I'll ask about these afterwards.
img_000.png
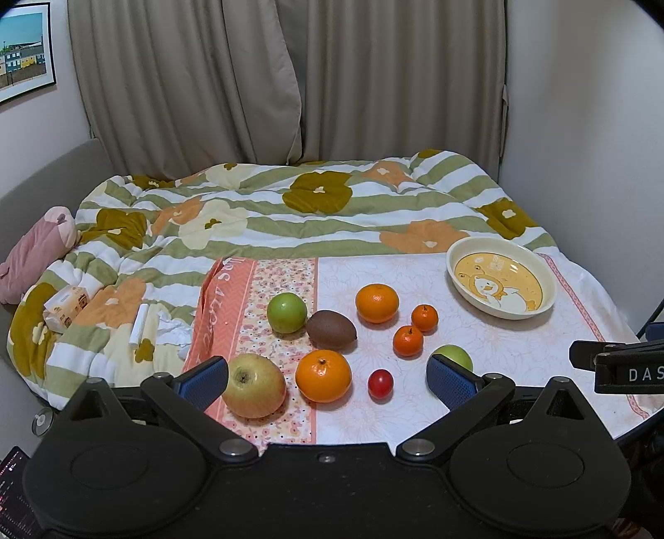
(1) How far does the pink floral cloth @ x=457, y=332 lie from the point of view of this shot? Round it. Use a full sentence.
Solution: In this image, the depth of the pink floral cloth @ x=457, y=332 is roughly 0.40 m.
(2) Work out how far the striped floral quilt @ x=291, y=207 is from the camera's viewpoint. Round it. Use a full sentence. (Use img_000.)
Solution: From where the picture was taken, the striped floral quilt @ x=291, y=207 is about 1.07 m away.
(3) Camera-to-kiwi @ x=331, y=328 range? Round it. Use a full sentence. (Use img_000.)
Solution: The kiwi @ x=331, y=328 sits 0.38 m from the camera.
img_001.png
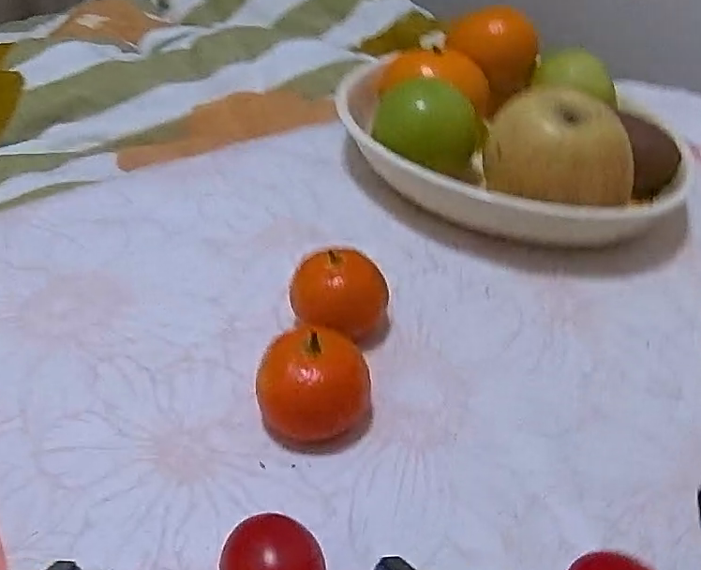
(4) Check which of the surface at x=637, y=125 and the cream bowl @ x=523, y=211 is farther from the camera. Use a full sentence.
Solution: Comparing the surface at x=637, y=125 with the cream bowl @ x=523, y=211, the object at greater depth is the surface at x=637, y=125.
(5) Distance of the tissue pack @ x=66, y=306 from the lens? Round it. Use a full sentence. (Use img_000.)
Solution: Looking through the camera, the tissue pack @ x=66, y=306 is about 0.63 m away.
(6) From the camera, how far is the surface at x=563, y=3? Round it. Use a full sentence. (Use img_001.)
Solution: The camera is separated from the surface at x=563, y=3 by 1.11 m.
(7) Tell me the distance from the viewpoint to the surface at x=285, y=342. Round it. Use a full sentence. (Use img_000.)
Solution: The estimated depth of the surface at x=285, y=342 from the camera is 0.41 m.
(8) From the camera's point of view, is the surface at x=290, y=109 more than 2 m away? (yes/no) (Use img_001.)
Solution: no
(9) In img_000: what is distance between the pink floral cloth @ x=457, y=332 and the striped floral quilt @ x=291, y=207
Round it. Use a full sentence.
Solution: The distance separating the pink floral cloth @ x=457, y=332 and the striped floral quilt @ x=291, y=207 is roughly 0.82 m.
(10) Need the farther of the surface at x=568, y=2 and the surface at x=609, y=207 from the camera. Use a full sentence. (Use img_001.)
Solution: Of the surface at x=568, y=2 and the surface at x=609, y=207, the more remote from the camera is the surface at x=568, y=2.
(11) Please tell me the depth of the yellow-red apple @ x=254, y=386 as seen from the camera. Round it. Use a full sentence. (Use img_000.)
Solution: As far as I can tell, the yellow-red apple @ x=254, y=386 is 0.30 m from the camera.
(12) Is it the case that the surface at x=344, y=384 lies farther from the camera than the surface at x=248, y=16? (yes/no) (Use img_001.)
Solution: no
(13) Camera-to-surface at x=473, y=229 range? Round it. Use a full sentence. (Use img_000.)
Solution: Relative to the camera, the surface at x=473, y=229 sits at a depth of 0.89 m.
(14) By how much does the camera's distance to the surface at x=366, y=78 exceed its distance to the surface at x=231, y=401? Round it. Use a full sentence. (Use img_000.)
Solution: Subtracting the depth of the surface at x=231, y=401 from that of the surface at x=366, y=78 gives 0.89 m.
